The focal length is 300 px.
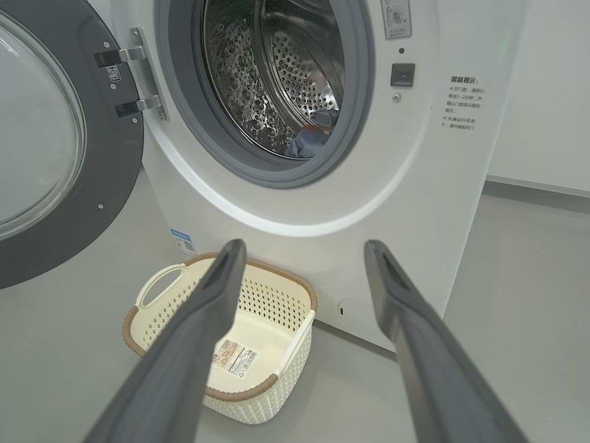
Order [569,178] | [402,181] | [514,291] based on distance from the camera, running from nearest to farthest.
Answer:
[402,181] → [514,291] → [569,178]

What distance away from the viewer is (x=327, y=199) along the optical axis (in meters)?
0.439

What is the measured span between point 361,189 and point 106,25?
1.468ft

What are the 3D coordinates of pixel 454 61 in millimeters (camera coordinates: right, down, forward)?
(139, -139, 272)

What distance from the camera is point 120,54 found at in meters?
0.453

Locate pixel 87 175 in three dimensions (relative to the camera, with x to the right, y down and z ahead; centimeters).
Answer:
(-31.0, -6.9, 45.0)

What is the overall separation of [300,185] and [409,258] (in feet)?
0.605

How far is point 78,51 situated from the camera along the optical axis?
41.1 centimetres

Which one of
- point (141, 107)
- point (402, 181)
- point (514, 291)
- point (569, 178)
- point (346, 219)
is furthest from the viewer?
point (569, 178)

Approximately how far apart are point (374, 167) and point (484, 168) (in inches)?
4.65

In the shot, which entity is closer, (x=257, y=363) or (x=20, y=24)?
(x=20, y=24)

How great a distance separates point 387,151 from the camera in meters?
0.358

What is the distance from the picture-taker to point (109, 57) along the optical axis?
44.4 cm

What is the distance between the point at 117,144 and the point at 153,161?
110 mm

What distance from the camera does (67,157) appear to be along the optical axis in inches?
16.74

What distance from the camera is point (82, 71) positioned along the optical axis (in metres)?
0.419

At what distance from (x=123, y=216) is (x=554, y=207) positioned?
136.5 centimetres

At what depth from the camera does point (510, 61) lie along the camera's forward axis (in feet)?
0.829

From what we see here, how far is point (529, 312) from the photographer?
0.603m

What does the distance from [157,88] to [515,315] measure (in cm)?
79.9

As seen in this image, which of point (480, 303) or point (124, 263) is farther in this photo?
point (124, 263)

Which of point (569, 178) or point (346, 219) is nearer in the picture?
point (346, 219)

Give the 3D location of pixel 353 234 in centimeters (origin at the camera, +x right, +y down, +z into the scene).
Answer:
(8.1, 1.7, 42.4)
